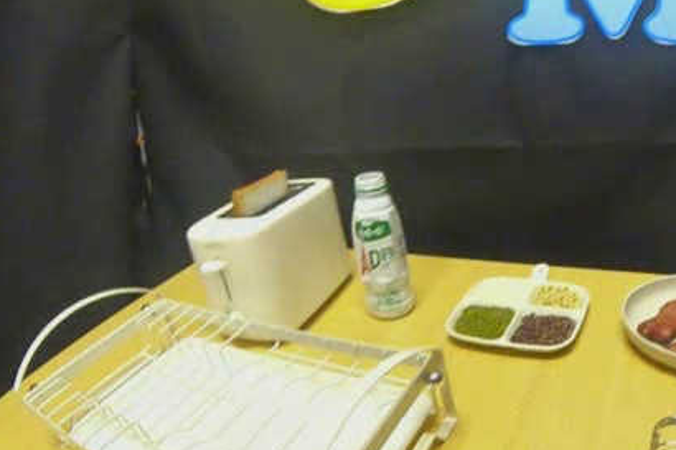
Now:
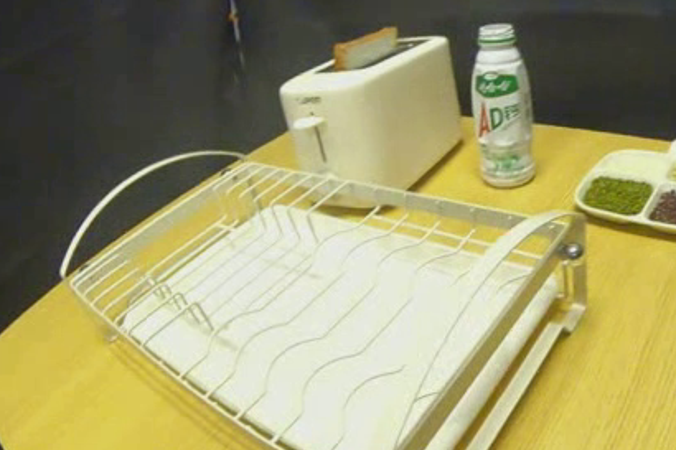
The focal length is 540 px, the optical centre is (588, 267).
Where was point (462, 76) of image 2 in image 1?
[345, 219]
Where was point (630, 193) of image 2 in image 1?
[495, 319]
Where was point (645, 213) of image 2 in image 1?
[507, 336]
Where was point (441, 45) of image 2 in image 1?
[326, 188]
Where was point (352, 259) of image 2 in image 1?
[260, 387]
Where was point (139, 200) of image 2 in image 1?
[72, 329]
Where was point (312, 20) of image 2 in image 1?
[213, 151]
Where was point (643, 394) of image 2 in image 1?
out of view
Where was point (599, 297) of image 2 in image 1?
[467, 410]
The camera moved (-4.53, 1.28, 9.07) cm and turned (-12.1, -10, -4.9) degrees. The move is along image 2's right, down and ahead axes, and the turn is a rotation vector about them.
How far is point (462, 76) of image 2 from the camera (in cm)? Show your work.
Match in image 1: (345, 219)
Lens distortion: too large to triangulate
Estimated depth ≈ 80.3 cm
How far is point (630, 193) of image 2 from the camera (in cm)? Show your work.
Match in image 1: (495, 319)
Lens distortion: too large to triangulate
Estimated depth ≈ 57.6 cm
